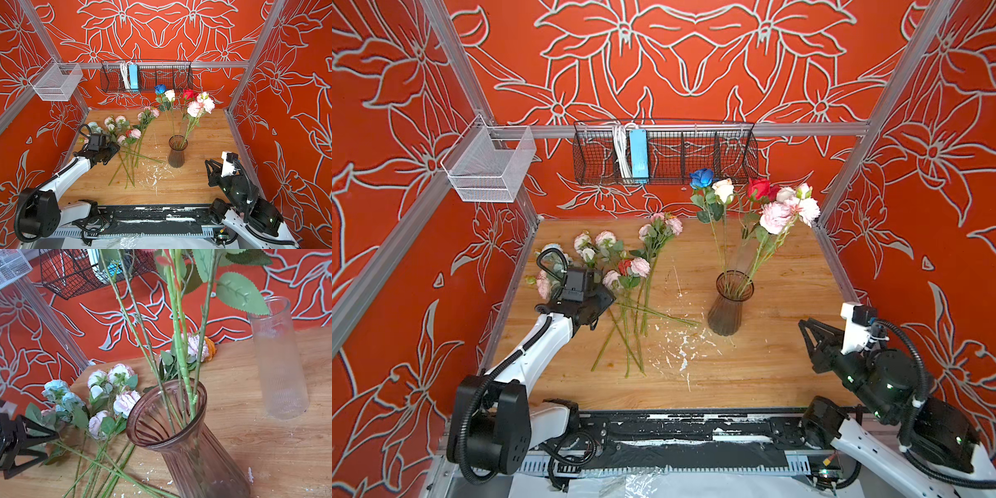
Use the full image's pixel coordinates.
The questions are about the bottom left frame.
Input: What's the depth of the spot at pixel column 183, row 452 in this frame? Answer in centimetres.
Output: approximately 26.5 centimetres
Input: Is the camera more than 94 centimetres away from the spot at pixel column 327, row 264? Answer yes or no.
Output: no
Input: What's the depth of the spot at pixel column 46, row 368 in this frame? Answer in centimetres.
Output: approximately 99.5 centimetres
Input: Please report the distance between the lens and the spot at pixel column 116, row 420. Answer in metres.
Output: approximately 0.633 metres
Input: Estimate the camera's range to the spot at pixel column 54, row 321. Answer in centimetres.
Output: approximately 101.4 centimetres
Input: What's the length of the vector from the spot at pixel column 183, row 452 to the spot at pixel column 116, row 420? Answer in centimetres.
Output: approximately 39.3 centimetres
